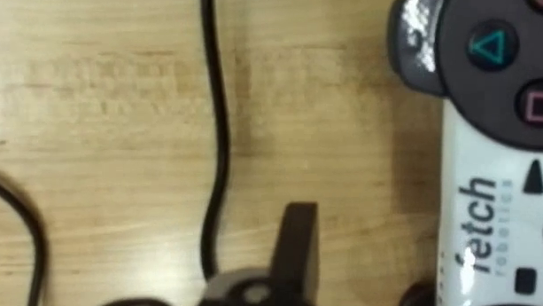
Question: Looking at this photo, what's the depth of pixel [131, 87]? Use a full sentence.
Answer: Measured from the camera, pixel [131, 87] is 7.8 inches away.

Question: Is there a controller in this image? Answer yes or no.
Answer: Yes

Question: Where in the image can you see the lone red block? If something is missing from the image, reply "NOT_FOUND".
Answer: NOT_FOUND

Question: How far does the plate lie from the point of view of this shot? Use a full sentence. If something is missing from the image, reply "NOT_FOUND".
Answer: NOT_FOUND

